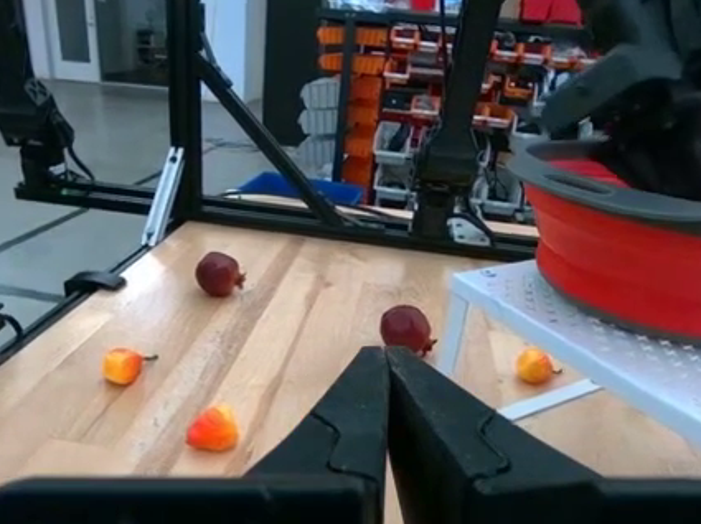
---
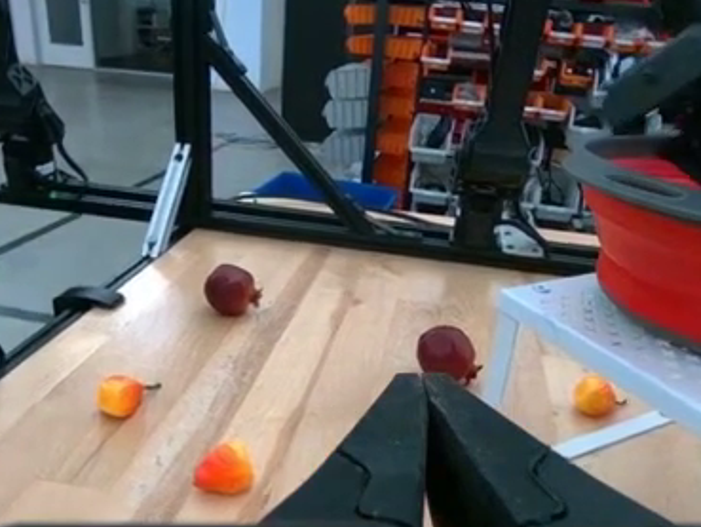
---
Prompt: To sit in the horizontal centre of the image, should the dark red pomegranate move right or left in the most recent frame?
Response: right

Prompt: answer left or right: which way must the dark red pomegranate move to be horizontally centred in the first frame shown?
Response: right

